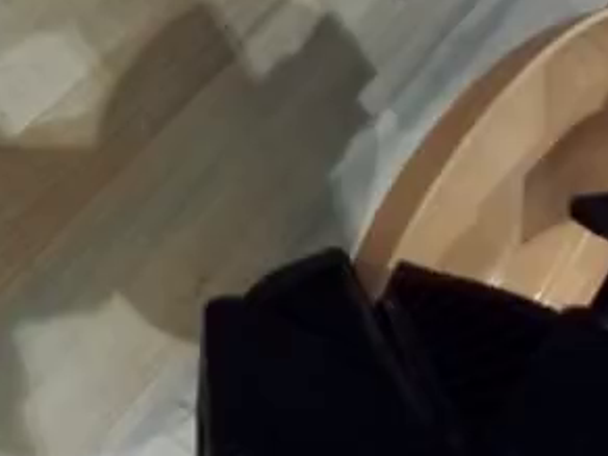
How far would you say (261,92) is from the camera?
0.39m

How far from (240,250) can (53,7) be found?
0.16 meters

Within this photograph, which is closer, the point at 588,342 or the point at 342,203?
the point at 588,342

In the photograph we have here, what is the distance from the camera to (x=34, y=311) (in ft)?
1.07

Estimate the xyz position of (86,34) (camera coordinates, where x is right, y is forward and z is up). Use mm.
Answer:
(-96, 324, 86)

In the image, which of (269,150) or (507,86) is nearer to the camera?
(507,86)

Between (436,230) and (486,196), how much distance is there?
22mm

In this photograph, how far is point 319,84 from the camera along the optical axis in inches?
16.37

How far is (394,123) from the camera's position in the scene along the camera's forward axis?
45.9 centimetres

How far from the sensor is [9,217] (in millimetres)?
313

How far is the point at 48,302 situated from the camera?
1.087 feet

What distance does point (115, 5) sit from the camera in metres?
0.33

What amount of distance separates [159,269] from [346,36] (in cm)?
16.7

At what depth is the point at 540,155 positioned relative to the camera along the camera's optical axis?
0.802 ft

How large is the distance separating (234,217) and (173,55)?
3.52 inches

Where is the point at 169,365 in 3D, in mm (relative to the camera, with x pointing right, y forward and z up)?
(-68, 380, -70)

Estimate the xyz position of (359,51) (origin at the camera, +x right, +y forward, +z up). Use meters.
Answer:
(0.030, 0.432, 0.099)

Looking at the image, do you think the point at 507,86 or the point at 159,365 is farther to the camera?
the point at 159,365

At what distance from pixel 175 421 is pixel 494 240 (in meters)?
0.21

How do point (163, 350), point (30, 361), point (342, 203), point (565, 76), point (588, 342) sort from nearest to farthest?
1. point (588, 342)
2. point (565, 76)
3. point (30, 361)
4. point (163, 350)
5. point (342, 203)

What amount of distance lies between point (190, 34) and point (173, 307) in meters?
0.14

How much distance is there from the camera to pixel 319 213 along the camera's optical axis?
0.43 meters

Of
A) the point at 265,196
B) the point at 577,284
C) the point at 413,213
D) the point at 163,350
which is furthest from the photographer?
the point at 265,196
